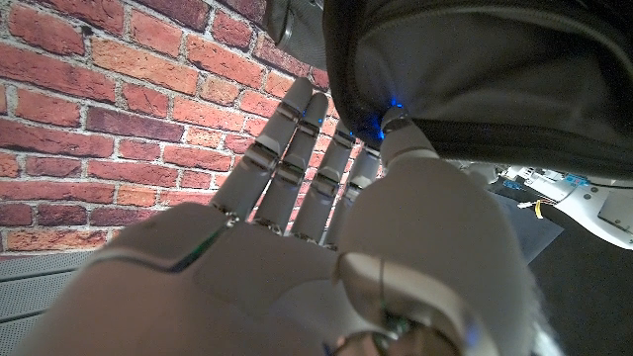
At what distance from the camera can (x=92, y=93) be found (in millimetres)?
473

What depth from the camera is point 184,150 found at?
0.636 metres

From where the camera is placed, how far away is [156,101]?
0.534 metres

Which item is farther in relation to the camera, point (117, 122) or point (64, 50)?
point (117, 122)

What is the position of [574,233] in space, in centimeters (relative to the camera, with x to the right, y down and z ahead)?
(157.1, 27.5, 136.4)

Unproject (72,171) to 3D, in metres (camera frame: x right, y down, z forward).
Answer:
(-0.600, -0.032, 0.533)

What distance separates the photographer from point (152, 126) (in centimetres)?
56.0

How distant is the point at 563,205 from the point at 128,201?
39.26 inches

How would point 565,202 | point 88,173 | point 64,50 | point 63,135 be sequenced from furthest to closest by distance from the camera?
1. point 88,173
2. point 63,135
3. point 64,50
4. point 565,202

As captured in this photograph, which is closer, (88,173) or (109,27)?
(109,27)

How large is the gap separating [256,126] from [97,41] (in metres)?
0.368

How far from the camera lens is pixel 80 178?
1.802ft

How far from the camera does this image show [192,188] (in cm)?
70.3

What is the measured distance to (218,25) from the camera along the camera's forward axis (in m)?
0.515

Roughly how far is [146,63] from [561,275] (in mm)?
2277

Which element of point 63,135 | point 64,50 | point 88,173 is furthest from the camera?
point 88,173

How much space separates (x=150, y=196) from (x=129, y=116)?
22.7 cm

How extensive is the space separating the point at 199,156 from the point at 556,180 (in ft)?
2.702

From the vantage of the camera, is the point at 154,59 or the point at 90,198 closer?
the point at 154,59

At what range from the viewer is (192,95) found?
1.848ft

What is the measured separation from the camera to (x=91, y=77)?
46.0 centimetres

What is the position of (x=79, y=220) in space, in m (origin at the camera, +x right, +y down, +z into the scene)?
(-0.646, 0.085, 0.590)

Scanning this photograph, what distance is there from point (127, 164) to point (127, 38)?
0.288 metres
